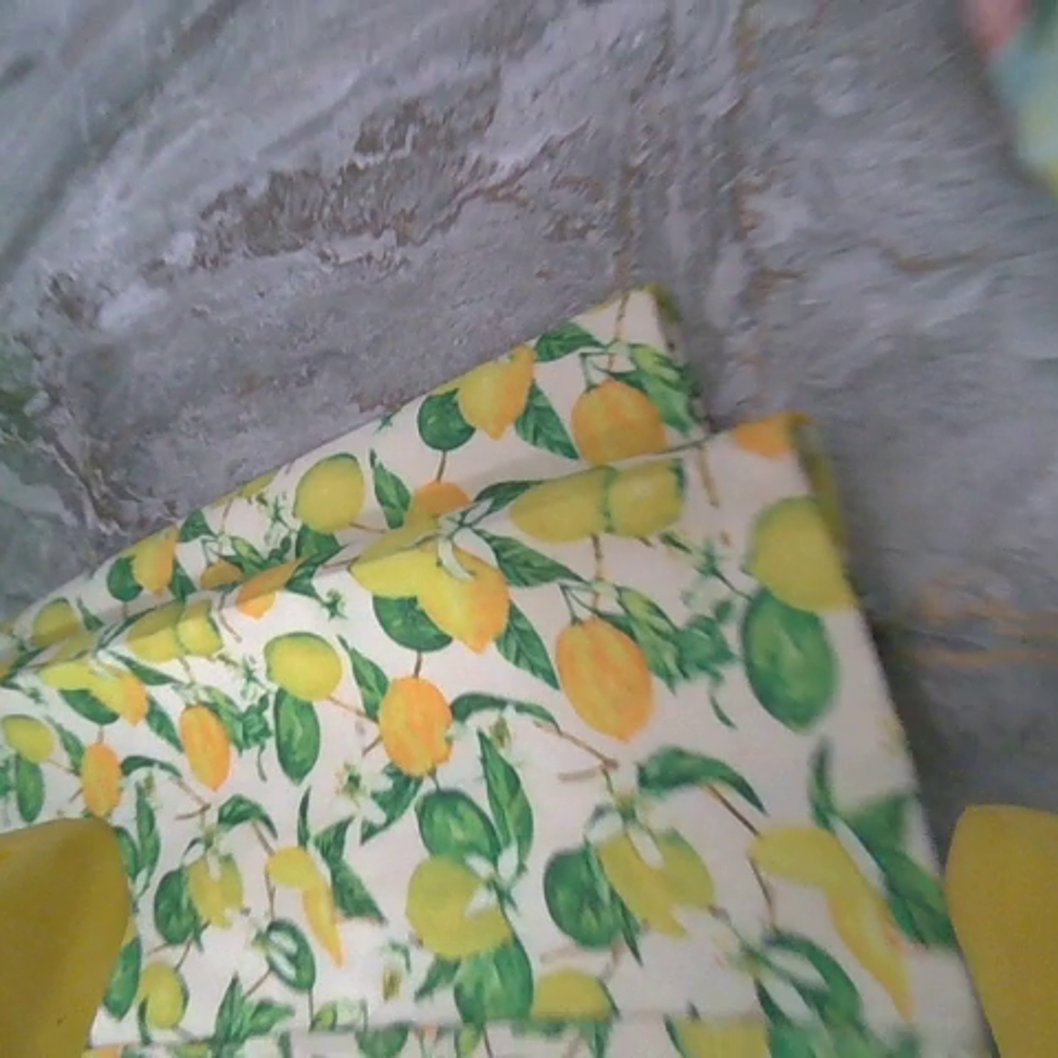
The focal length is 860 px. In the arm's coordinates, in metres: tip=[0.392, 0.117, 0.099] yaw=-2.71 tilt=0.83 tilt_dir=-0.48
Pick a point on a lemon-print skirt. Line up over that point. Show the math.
Lemon-print skirt: pixel (483, 732)
Where the gripper would land: (756, 788)
Error right in the image: about -0.061 m
Error up in the image: about 0.009 m
Image right, in the arm's axes = (cos(yaw), sin(yaw)) = (cos(-2.71), sin(-2.71)) = (-0.908, -0.418)
Image up, in the arm's axes = (-sin(yaw), cos(yaw)) = (0.418, -0.908)
Move = error right * image right + error up * image up = -0.061 * (-0.908, -0.418) + 0.009 * (0.418, -0.908) = (0.059, 0.017) m
New position = tip + move = (0.392, 0.117) + (0.059, 0.017) = (0.451, 0.134) m
Distance to move = sqrt(0.059^2 + 0.017^2) = 0.061 m
Lined up to begin with (within 0.02 m)? 0.061 >= 0.02, so no
